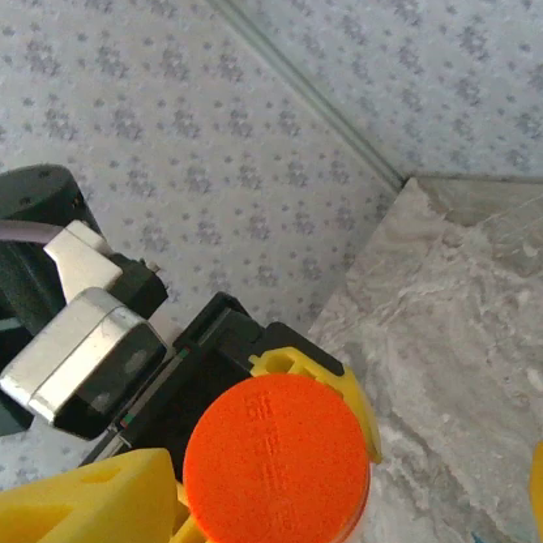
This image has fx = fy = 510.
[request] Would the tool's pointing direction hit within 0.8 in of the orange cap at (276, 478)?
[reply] No
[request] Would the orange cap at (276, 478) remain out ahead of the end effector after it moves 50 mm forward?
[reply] No
